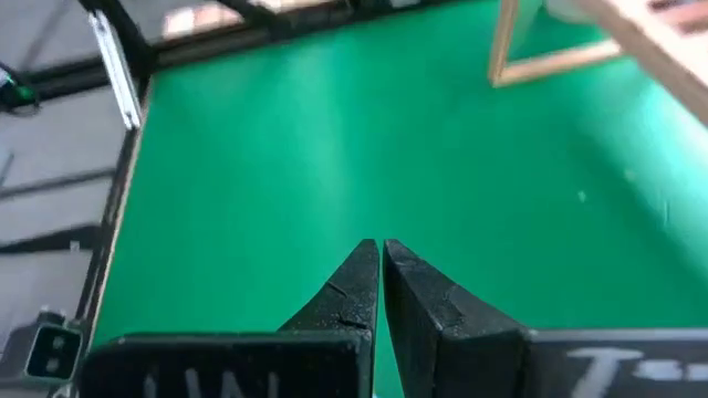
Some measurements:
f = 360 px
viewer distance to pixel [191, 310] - 13.5in
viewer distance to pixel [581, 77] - 17.3in
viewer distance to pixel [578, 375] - 1.4in
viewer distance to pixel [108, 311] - 14.1in
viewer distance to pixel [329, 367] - 1.4in
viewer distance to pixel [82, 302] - 14.5in
